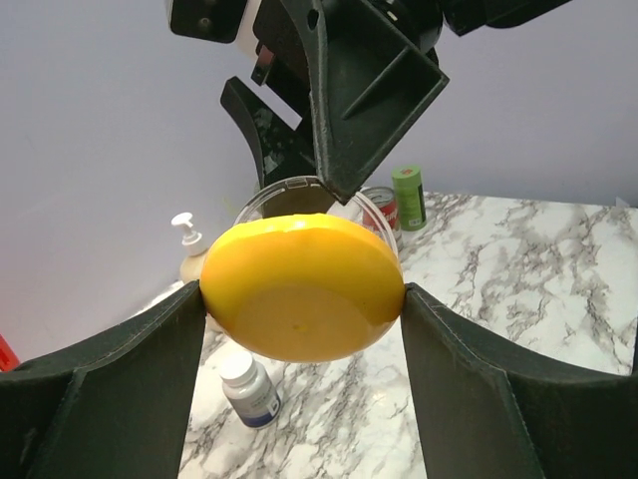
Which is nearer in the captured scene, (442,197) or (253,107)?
(253,107)

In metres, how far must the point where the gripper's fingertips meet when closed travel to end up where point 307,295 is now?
0.028

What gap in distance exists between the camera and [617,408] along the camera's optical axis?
0.144 feet

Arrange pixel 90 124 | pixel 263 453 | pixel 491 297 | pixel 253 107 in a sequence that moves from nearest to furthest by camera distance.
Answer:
pixel 253 107
pixel 263 453
pixel 491 297
pixel 90 124

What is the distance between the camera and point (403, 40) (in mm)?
169

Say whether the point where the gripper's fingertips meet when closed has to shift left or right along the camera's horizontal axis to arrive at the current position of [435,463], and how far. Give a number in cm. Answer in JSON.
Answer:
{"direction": "right", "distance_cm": 3.7}

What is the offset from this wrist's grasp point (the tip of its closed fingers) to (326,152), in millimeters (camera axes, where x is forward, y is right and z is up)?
(0, 8, 54)

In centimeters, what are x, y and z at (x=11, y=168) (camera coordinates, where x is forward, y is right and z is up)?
(54.2, -43.5, 10.7)

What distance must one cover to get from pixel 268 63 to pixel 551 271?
48.5 centimetres

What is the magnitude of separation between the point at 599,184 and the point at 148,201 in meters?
0.786

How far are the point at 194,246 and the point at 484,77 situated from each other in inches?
21.75

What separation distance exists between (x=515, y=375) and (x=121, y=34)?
0.755 meters

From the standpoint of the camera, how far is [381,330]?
13.8 centimetres

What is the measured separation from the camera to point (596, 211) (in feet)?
2.028

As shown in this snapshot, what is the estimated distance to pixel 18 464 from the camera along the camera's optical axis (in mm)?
60

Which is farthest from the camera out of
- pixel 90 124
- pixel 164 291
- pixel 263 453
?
pixel 164 291

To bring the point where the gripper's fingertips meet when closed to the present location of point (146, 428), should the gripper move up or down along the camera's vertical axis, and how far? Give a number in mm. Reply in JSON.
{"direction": "down", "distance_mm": 27}

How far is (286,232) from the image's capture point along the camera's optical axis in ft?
0.378

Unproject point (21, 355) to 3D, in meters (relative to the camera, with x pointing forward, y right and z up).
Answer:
(0.589, -0.459, -0.170)

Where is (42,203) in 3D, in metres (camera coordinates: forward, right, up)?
(0.577, -0.418, 0.061)

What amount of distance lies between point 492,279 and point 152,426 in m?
0.536

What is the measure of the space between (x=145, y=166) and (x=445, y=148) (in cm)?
57.0

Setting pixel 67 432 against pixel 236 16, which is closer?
pixel 67 432

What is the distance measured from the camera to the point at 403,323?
0.467 feet

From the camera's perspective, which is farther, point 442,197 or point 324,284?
point 442,197

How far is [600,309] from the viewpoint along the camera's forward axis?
1.522 ft

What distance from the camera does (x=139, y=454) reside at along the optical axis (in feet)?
0.300
